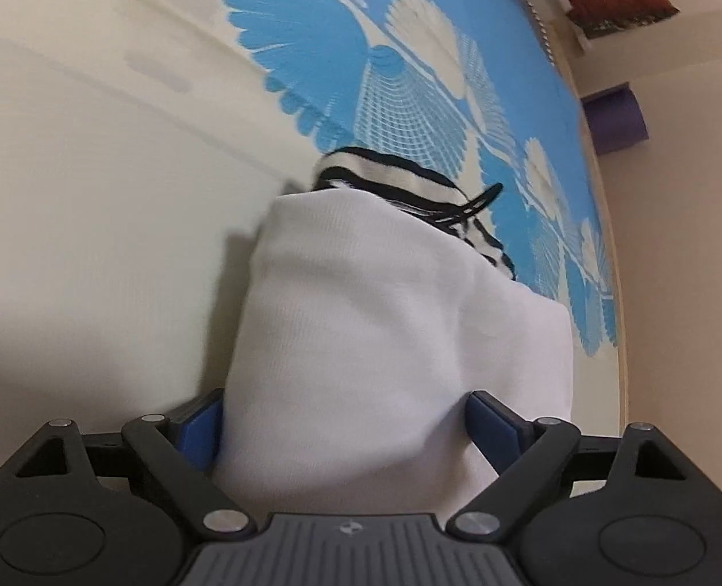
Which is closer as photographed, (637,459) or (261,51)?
(637,459)

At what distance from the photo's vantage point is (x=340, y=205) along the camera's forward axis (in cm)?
14.1

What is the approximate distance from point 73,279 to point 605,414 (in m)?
0.855

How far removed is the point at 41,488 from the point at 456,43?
0.517 meters

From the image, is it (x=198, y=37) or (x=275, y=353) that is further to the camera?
(x=198, y=37)

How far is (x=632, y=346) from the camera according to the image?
42.81 inches

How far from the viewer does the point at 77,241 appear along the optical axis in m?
0.117

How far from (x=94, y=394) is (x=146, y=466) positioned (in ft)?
0.198

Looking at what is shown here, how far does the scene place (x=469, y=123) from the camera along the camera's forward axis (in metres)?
0.397

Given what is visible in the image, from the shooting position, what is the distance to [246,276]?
0.559ft

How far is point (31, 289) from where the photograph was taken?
0.103 metres

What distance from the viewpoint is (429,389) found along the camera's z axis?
137 mm

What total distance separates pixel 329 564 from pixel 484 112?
18.88 inches

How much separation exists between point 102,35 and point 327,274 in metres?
0.138

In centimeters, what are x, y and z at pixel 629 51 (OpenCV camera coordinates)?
(93.3, -83.9, 109.2)

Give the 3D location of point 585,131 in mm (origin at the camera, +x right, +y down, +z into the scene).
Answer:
(599, -431, 974)

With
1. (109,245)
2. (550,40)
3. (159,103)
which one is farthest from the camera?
(550,40)

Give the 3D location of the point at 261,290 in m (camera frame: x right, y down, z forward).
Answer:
(-0.033, -0.001, 0.138)

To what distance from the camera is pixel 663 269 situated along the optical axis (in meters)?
1.068

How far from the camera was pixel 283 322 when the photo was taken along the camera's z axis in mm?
130

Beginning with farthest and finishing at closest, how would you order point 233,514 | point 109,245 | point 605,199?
point 605,199
point 109,245
point 233,514

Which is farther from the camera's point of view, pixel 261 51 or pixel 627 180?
pixel 627 180

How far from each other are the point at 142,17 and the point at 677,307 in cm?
136.3
